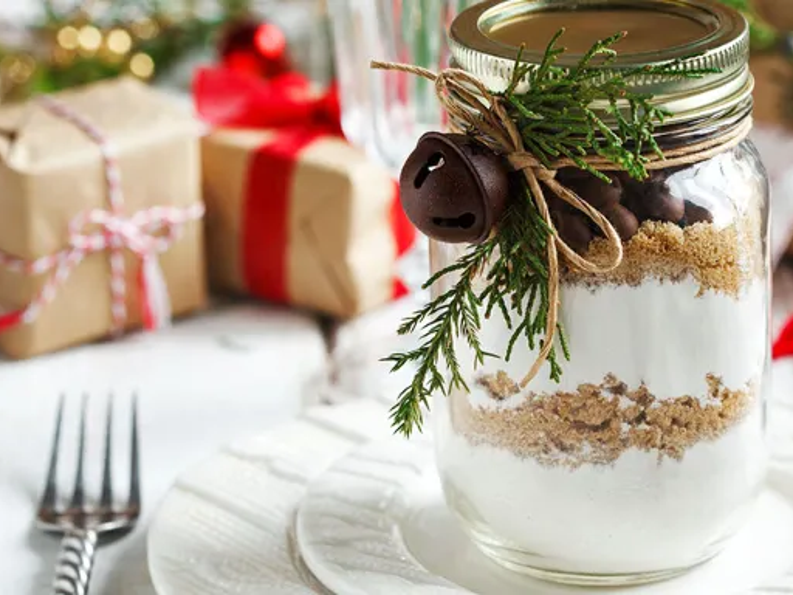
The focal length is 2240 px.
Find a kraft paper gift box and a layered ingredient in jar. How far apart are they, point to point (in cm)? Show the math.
Kraft paper gift box: at (296, 202), depth ≈ 82.4 cm
Layered ingredient in jar: at (629, 385), depth ≈ 58.1 cm
Difference in the image plane ≈ 12.8 cm
Depth difference = 82.4 - 58.1 = 24.3 cm
Total distance = √(difference in the image plane² + depth difference²) = √(12.8² + 24.3²) = 27.5 cm
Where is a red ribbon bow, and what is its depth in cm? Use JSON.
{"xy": [276, 161], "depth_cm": 82.4}
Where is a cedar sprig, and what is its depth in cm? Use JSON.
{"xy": [522, 225], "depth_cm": 56.7}
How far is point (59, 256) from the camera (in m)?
0.79
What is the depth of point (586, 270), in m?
0.57
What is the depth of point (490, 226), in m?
0.56
